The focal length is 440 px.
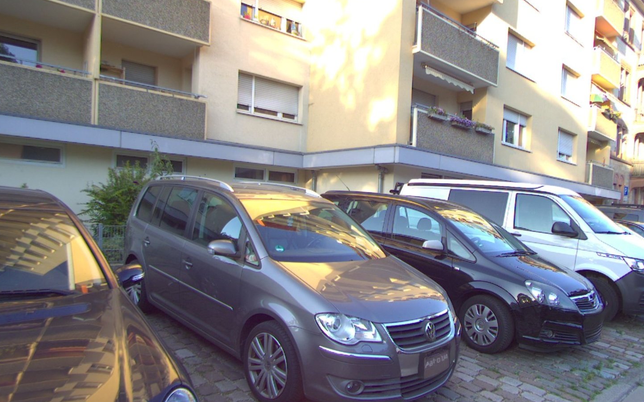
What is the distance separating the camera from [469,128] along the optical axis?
14.2 m

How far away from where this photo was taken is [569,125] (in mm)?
20402

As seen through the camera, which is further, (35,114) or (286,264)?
(35,114)

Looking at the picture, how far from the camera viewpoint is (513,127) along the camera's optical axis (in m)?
17.9

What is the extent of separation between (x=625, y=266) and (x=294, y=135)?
10.7 m

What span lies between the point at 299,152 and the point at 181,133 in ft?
12.4

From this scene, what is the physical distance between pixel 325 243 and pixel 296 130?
11.3 m

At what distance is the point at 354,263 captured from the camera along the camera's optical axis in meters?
3.69

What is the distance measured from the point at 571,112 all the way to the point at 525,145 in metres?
4.45

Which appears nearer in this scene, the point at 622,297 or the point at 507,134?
the point at 622,297

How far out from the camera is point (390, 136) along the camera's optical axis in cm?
1247

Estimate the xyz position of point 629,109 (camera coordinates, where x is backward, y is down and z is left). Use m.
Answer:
(-26.80, -5.31, -18.54)

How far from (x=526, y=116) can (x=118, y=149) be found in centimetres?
1513

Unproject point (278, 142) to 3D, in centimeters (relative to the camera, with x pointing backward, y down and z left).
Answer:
(-1460, -185, 143)

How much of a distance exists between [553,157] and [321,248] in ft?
60.6

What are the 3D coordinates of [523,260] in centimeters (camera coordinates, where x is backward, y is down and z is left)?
(-480, 63, -220)

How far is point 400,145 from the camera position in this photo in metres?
11.4

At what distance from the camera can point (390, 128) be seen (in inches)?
492

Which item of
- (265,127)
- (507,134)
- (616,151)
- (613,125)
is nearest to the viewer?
(265,127)

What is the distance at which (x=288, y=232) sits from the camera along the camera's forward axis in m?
5.18

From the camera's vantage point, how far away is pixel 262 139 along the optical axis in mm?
14241

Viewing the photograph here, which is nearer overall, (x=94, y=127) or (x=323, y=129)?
(x=94, y=127)

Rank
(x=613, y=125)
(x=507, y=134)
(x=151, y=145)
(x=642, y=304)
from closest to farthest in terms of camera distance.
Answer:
(x=642, y=304) < (x=151, y=145) < (x=507, y=134) < (x=613, y=125)
